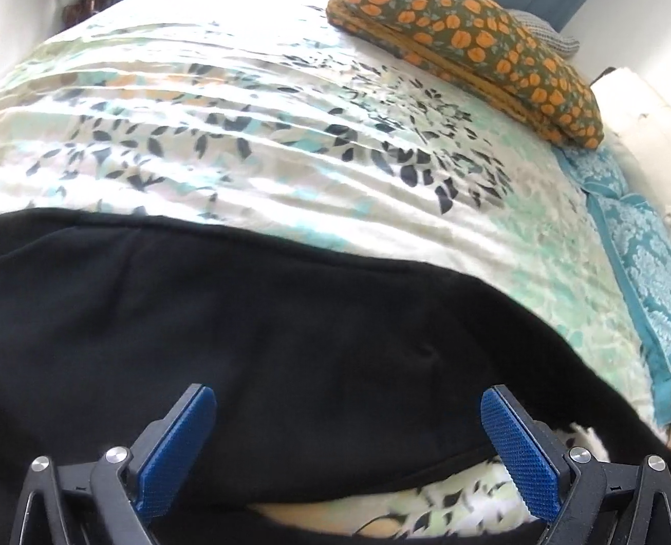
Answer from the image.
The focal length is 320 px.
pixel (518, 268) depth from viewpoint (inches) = 15
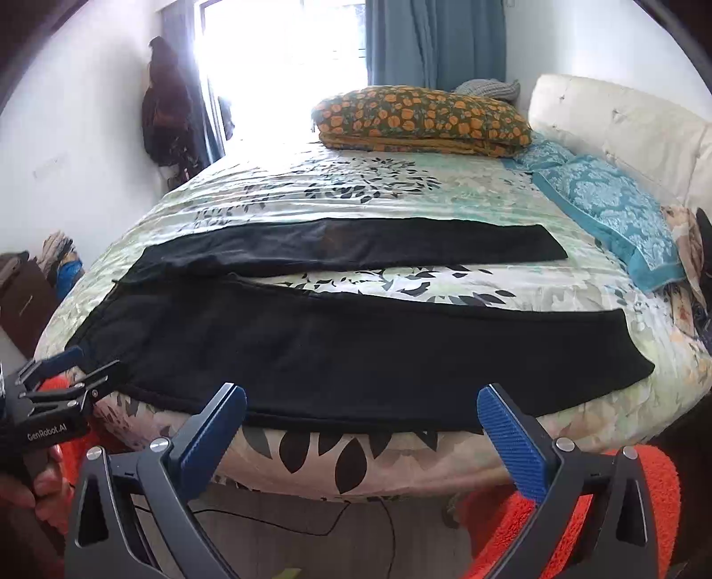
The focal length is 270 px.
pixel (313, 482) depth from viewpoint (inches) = 9
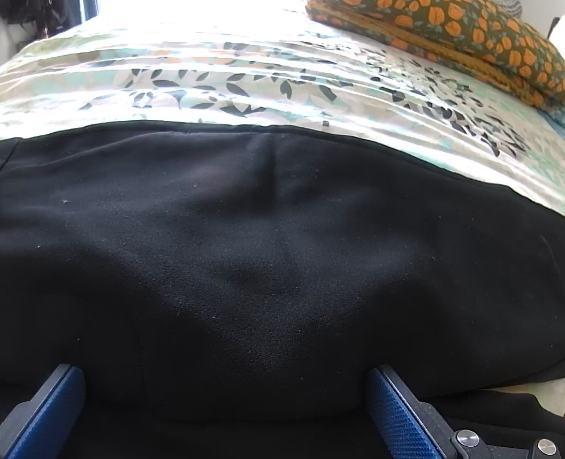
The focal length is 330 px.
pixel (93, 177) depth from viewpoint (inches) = 7
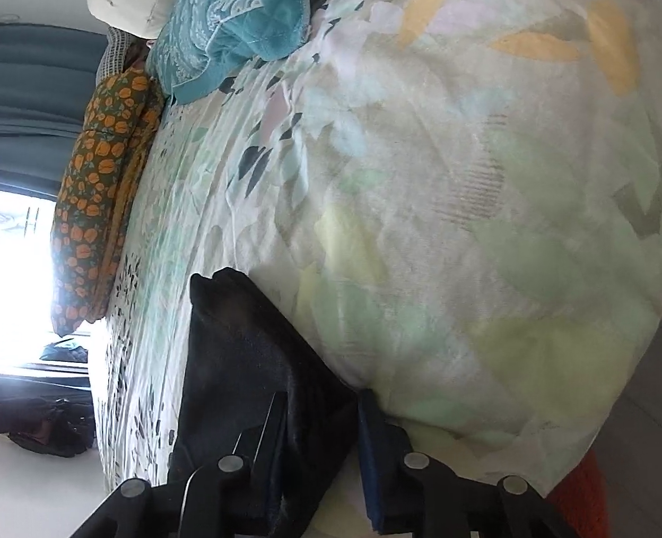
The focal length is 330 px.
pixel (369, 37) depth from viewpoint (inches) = 6
